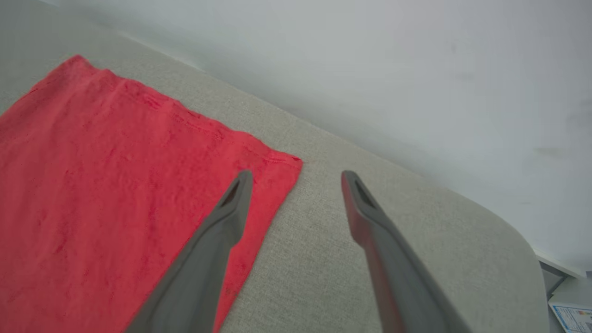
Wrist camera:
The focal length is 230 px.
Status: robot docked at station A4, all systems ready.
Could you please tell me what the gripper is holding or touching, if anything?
The gripper does not appear to be holding anything; its two fingers are apart with nothing between them.
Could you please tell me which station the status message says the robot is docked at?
Station A4
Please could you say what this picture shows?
It shows an open two-fingered gripper above a greyish surface with a red cloth on it, next to a pale wall.
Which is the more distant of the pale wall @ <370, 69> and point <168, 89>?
pale wall @ <370, 69>
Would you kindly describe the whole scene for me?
Two dark gripper fingers reach in from the bottom of the view over a plain grey-beige surface with a rounded corner. A red cloth lies on the left side of the surface, and a pale wall runs behind it. At the right edge, part of a light-coloured object is just visible beyond the surface.
